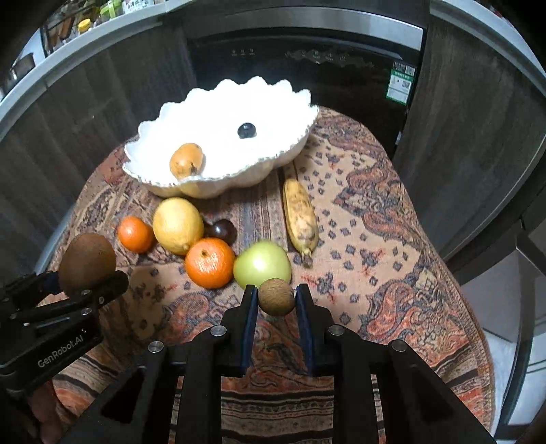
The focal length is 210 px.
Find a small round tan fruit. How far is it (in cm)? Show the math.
Position in the image: (275, 295)
Edge pixels: (276, 278), (276, 316)
Apparent span = 316 - 278 = 38 px
Physical span ≈ 2.2 cm
Distance from the camera = focal length × physical span / apparent span = 210 × 2.2 / 38 = 12.2 cm
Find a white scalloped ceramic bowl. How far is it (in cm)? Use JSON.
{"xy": [207, 119], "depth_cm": 33.3}
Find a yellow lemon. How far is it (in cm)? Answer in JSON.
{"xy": [179, 227], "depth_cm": 18.4}
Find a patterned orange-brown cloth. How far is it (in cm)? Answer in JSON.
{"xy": [378, 273], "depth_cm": 18.8}
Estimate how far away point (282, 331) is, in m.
0.171
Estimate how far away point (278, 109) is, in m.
0.306
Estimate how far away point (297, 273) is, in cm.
19.8
